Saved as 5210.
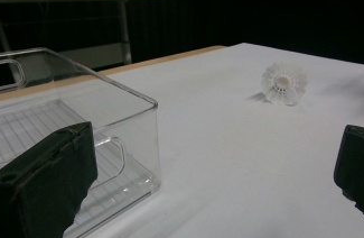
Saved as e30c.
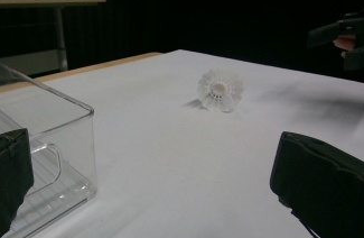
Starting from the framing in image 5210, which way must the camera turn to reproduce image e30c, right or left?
right
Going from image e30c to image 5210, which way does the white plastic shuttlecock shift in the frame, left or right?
right
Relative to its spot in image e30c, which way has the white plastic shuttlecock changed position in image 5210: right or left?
right
